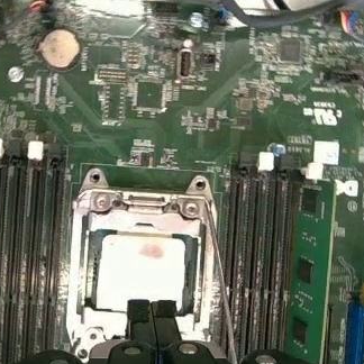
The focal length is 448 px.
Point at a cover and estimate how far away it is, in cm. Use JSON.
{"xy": [136, 200], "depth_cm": 23.0}
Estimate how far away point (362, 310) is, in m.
0.23
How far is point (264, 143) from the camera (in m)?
0.24
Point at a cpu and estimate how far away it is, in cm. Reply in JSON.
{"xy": [138, 270], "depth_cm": 22.7}
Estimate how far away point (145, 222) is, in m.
0.23
